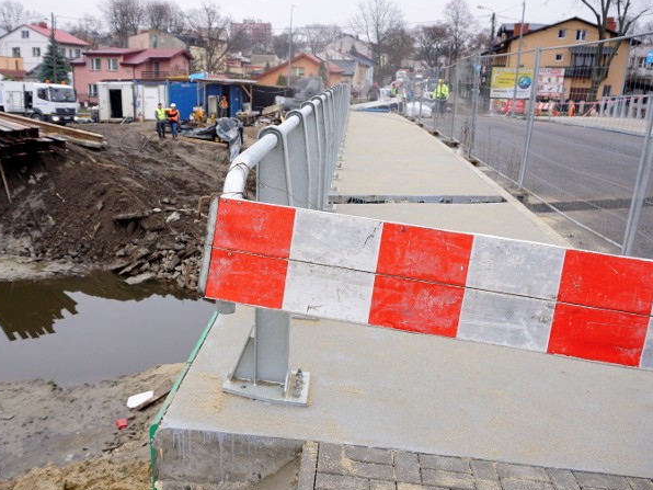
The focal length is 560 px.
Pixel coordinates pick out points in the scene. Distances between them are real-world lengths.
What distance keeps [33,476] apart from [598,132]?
26.5 ft

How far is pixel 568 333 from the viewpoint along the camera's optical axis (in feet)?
8.53

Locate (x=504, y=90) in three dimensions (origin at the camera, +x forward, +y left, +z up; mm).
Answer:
(11489, -3485, 3046)

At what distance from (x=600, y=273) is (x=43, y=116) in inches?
1299

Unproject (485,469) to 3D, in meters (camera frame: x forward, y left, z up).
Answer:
(2.92, -0.80, -1.14)

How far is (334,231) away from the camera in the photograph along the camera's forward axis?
8.39 feet

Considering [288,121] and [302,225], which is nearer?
[302,225]

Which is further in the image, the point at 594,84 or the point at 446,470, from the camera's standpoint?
the point at 594,84

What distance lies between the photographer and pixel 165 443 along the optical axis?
118 inches

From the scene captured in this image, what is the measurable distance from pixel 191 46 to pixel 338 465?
8107cm

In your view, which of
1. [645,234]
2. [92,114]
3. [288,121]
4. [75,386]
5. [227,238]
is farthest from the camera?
[92,114]

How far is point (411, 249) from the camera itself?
101 inches

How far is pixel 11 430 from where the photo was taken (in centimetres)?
668

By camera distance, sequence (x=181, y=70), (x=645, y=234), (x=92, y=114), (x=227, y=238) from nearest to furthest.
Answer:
(x=227, y=238)
(x=645, y=234)
(x=92, y=114)
(x=181, y=70)

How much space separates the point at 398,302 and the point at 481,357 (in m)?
1.82

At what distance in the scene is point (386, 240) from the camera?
2.55m

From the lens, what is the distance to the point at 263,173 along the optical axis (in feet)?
9.84

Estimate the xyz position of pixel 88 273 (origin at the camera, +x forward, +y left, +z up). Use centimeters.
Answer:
(1318, 577, -69)

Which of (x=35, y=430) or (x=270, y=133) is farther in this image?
(x=35, y=430)

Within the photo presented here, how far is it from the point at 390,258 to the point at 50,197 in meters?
15.5

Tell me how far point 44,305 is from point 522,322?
36.6ft

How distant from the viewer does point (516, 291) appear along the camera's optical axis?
259 centimetres

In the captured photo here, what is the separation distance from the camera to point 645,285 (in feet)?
8.37
